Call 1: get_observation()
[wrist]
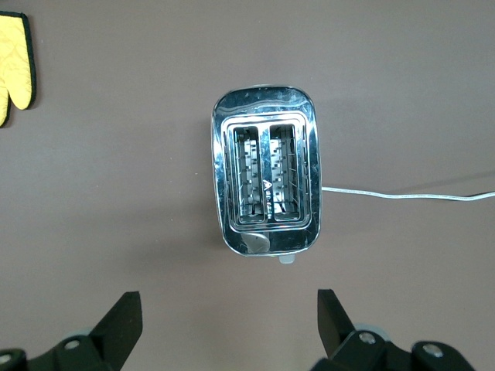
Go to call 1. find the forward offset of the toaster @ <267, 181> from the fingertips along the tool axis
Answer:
Looks like 27.8 cm.
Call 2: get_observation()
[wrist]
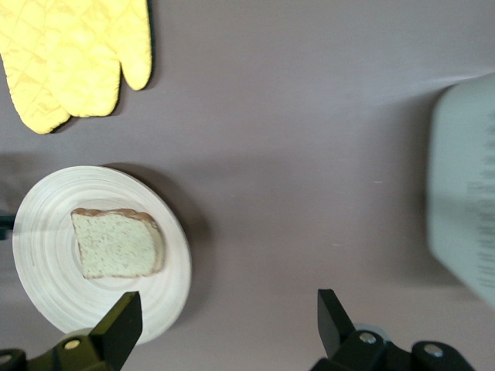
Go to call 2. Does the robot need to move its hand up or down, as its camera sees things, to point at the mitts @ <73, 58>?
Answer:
Up, in its own frame.
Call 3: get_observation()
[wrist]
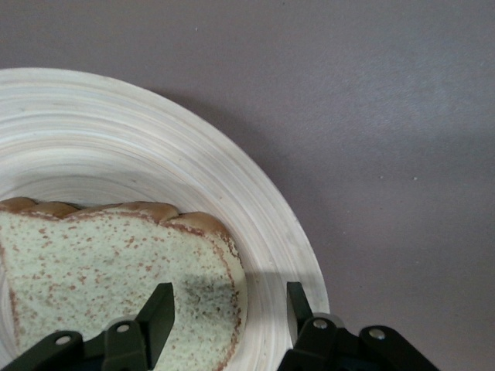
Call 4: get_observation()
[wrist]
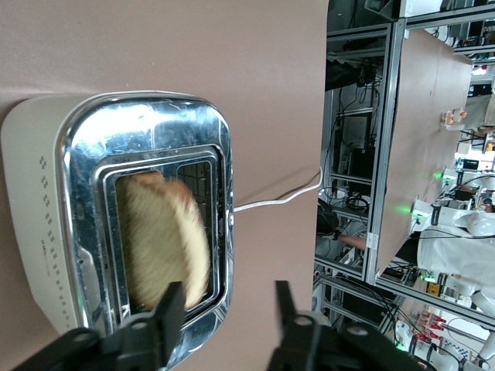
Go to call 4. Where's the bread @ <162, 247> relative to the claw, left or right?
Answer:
The bread @ <162, 247>? left.
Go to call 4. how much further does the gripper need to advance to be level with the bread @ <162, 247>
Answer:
Roughly 5.0 cm ahead of the tips.
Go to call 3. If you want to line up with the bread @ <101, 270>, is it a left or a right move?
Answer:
Left!
